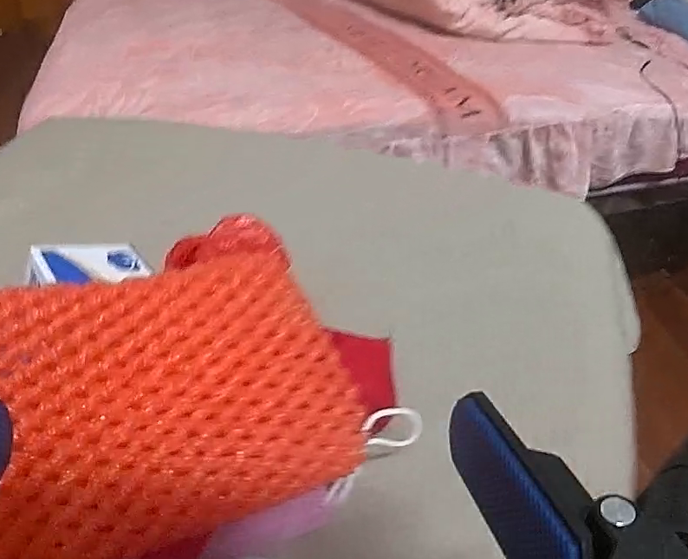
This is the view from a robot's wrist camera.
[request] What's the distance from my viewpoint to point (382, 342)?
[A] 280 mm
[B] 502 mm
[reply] A
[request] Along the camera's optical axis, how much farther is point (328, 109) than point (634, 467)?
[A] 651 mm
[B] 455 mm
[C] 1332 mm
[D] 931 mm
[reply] B
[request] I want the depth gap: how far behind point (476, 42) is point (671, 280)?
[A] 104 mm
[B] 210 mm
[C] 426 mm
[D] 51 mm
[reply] B
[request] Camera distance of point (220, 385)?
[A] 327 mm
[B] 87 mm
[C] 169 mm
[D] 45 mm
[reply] C
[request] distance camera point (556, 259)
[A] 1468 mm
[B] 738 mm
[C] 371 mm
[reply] C
